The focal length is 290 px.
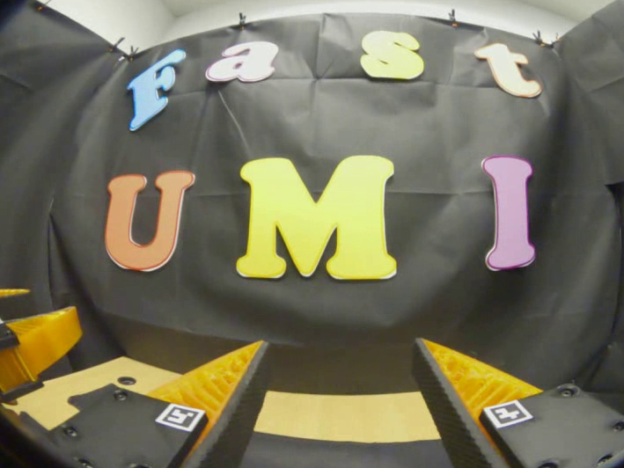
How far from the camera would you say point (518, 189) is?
562 millimetres

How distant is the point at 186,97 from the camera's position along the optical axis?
2.433ft

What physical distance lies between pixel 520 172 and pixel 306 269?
1.995 ft

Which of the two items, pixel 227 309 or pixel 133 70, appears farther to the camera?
pixel 133 70

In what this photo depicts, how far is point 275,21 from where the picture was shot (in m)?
0.78

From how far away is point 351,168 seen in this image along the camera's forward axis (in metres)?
0.63

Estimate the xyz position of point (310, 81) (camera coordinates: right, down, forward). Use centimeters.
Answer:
(-1.6, -50.7, 71.9)

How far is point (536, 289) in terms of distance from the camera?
21.88 inches

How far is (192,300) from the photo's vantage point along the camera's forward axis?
0.65 metres

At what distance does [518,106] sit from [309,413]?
110.6 centimetres

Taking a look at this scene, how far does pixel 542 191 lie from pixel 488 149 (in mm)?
205

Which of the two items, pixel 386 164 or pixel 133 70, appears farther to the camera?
pixel 133 70

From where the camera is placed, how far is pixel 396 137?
643mm

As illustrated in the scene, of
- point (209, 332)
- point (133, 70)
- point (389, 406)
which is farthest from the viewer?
point (133, 70)

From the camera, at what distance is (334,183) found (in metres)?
0.63

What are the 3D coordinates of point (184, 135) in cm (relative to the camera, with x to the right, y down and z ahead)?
(-37.7, -32.0, 71.6)

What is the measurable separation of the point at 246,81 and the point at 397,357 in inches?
37.25

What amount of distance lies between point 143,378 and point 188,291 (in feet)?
1.17

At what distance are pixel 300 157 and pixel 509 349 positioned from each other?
800 millimetres

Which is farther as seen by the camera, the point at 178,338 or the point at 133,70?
the point at 133,70

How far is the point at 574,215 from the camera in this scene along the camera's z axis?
54.0 centimetres

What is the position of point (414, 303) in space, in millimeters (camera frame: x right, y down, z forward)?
(221, 174, 566)

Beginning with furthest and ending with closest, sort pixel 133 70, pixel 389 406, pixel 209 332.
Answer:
pixel 133 70
pixel 209 332
pixel 389 406
